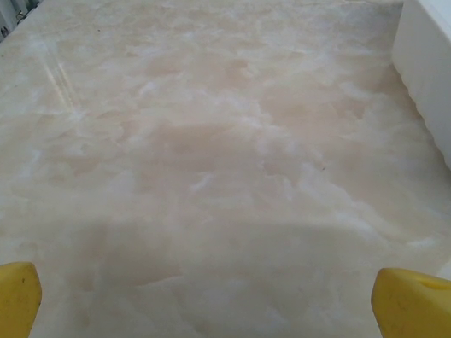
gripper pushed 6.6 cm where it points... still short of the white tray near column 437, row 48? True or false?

True

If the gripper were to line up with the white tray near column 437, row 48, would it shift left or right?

The white tray near column 437, row 48? right.

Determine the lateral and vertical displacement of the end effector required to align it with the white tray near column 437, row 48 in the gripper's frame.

It's 12.5 cm to the right and 4.7 cm up in the gripper's frame.

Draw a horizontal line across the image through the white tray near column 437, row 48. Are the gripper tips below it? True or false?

True.

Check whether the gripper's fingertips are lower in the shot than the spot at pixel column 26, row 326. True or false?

False.

